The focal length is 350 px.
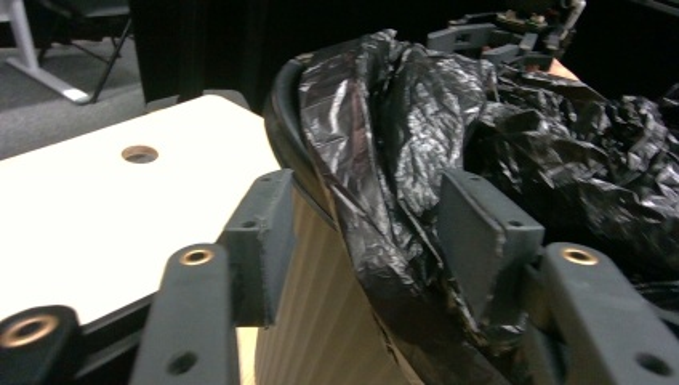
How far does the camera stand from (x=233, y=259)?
80 mm

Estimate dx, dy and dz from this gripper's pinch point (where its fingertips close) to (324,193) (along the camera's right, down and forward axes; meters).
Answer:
(-0.016, -0.007, 0.028)

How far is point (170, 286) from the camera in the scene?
0.063 metres

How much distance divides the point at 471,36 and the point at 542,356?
34.4 cm

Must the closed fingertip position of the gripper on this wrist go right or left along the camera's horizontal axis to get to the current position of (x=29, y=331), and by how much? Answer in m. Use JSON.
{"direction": "left", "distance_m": 0.061}

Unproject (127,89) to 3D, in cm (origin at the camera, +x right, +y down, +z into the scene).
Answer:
(-115.5, -56.4, 187.7)

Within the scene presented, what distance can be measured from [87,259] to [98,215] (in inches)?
2.60

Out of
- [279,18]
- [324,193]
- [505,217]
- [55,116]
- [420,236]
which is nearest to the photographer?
[505,217]

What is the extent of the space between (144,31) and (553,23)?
1501 mm

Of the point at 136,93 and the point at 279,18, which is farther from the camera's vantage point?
the point at 136,93

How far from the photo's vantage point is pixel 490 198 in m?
0.089

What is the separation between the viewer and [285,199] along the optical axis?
101mm

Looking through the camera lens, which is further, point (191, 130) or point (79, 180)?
point (191, 130)

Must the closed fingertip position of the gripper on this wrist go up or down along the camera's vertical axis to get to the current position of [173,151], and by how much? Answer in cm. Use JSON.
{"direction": "up", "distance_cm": 7.2}

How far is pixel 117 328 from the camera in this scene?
6.5 cm

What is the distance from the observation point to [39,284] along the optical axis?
1.078ft

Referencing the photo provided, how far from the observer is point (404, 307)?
0.102 metres

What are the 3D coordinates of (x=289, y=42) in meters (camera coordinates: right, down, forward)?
(-0.205, -0.610, 1.408)

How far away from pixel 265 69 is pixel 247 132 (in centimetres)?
97.3

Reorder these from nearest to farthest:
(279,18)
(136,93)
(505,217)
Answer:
(505,217), (279,18), (136,93)

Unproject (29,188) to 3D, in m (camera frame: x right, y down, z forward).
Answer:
(-0.370, -0.005, 0.411)

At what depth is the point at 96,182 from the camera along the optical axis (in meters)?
0.448

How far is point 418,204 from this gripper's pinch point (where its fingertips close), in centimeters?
2.9

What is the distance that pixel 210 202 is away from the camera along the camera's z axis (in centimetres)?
47.6

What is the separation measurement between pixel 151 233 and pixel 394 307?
389 millimetres

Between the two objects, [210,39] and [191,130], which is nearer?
[191,130]

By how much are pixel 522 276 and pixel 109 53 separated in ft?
8.538
